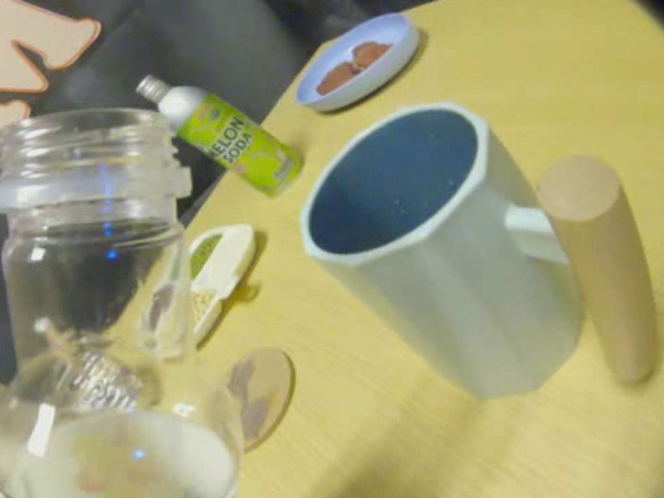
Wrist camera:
Which has more distance from the camera: the spot at pixel 28,133 or the spot at pixel 277,185?

Of the spot at pixel 277,185 and the spot at pixel 28,133, the one sitting further away is the spot at pixel 277,185.

Where in the image do you see a small green soda bottle, and how far from the camera (in cm)?

232,135, 42.5 centimeters

Which lies at a shorter distance from the camera: the little blue dish or the spot at pixel 383,135?

Of the little blue dish and the spot at pixel 383,135, the shallower in depth is the spot at pixel 383,135.

Nearer to camera: the spot at pixel 391,89, or the spot at pixel 83,314?

In the depth comparison of the spot at pixel 391,89 and the spot at pixel 83,314, the closer one is the spot at pixel 83,314.

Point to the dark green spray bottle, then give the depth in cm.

I don't see the dark green spray bottle anywhere in the frame.

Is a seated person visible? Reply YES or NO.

NO.

